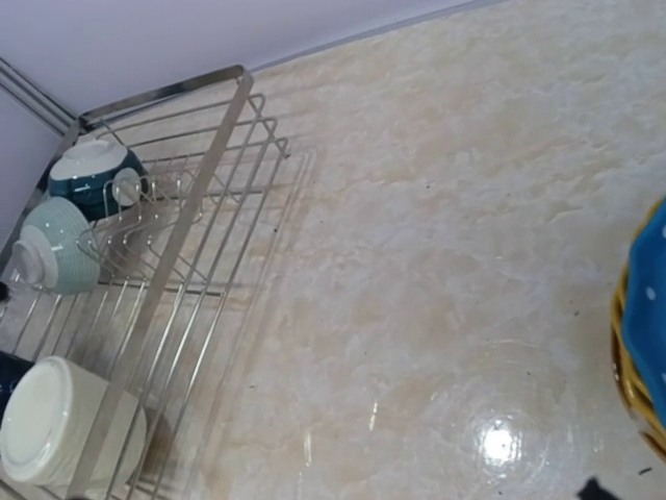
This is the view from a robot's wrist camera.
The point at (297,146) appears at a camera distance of 54.6 centimetres.
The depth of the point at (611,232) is 33.1 centimetres.
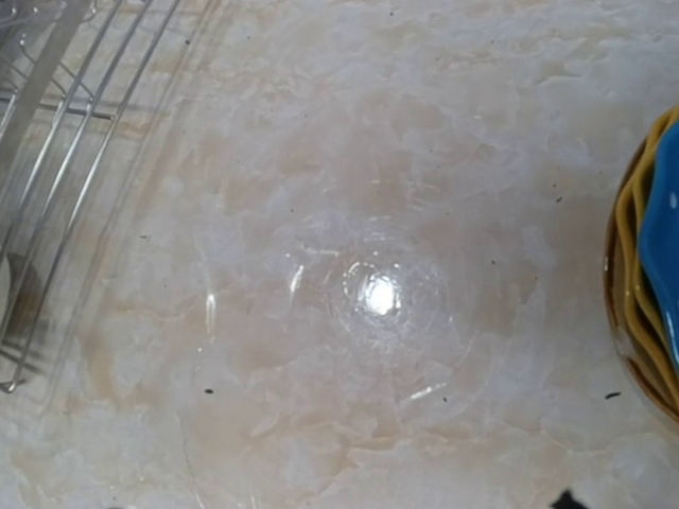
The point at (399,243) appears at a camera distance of 29.4 centimetres.
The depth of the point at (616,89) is 28.2 centimetres.
